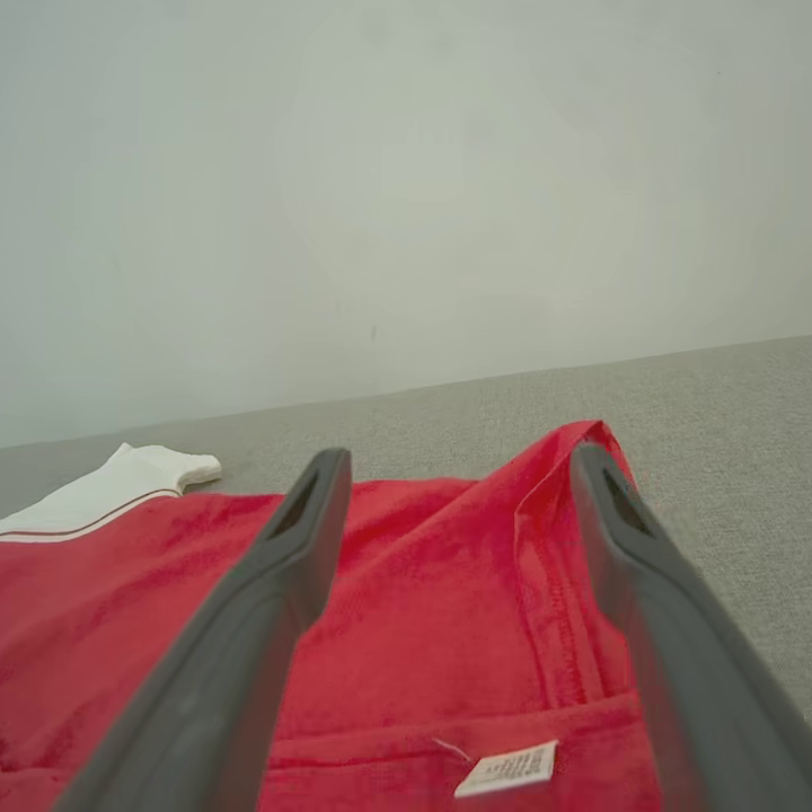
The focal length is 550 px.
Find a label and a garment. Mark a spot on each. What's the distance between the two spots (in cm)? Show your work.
Label: pixel (517, 768), depth ≈ 16.0 cm
Garment: pixel (461, 663), depth ≈ 21.3 cm
Gap in the image plane ≈ 2.1 cm
Depth gap = 21.3 − 16.0 = 5.3 cm
Straight-line distance = √(gap in the image plane² + depth gap²) = √(2.1² + 5.3²) = 5.7 cm
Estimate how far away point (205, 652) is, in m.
0.067
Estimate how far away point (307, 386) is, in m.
0.666
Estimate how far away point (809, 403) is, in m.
0.346
